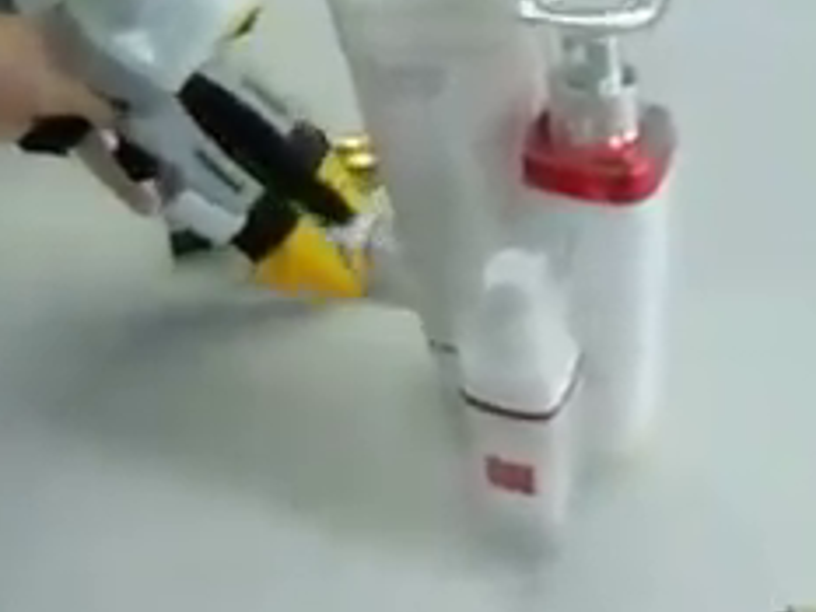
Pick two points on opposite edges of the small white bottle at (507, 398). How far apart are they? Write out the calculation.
Actual span ≈ 3.0 cm
Edge pixels: (464, 398), (576, 398)
Span in pixels = 576 − 464 = 112 px
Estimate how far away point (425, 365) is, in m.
0.317
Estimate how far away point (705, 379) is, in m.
0.277
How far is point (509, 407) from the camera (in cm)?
18.8
